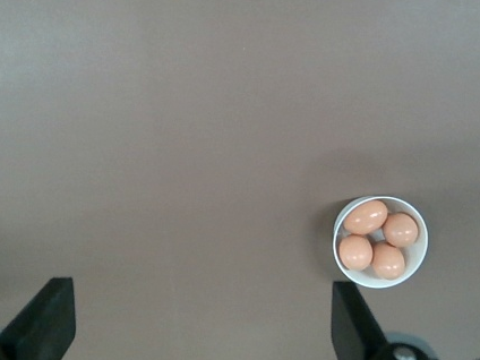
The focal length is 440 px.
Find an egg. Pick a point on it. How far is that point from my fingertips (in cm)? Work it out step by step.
Where the fingertips would meet: pixel (207, 290), depth ≈ 16.4 cm
Egg: pixel (367, 216), depth ≈ 53.5 cm
Forward = object depth - fingertip depth = 53.5 - 16.4 = 37.1 cm
Right of the fingertips ≈ 17.1 cm
Down from the fingertips ≈ 4.5 cm
Straight-line distance = sqrt(forward^2 + right^2 + down^2) = sqrt(37.1^2 + 17.1^2 + 4.5^2) = 41.1 cm
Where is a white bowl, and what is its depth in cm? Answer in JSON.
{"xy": [416, 253], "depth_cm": 55.0}
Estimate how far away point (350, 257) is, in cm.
53.0
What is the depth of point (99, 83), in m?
0.551
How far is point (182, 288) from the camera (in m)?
0.585
